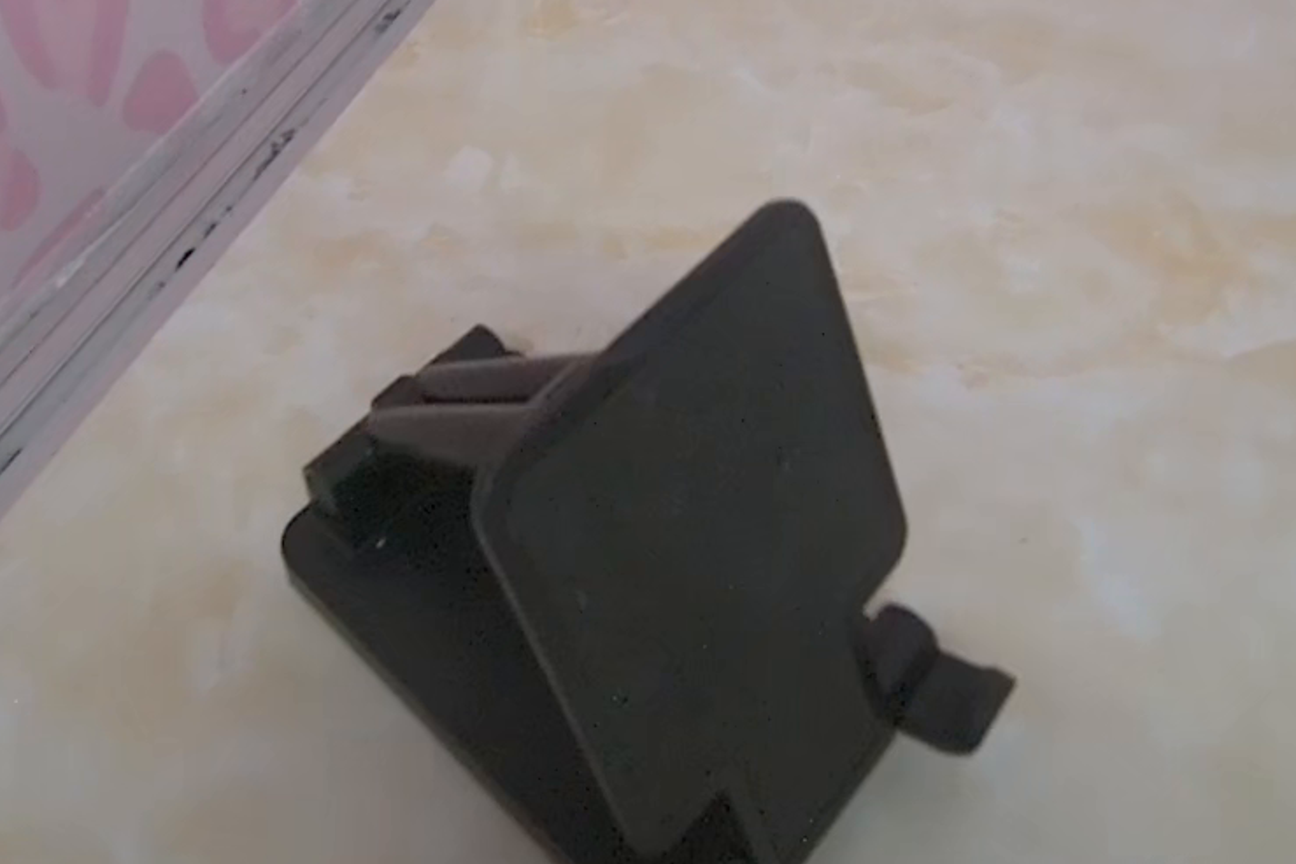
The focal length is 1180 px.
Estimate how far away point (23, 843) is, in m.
0.214
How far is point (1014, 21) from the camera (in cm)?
36.1
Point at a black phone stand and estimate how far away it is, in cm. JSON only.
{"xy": [597, 547], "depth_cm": 15.3}
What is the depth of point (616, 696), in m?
0.159
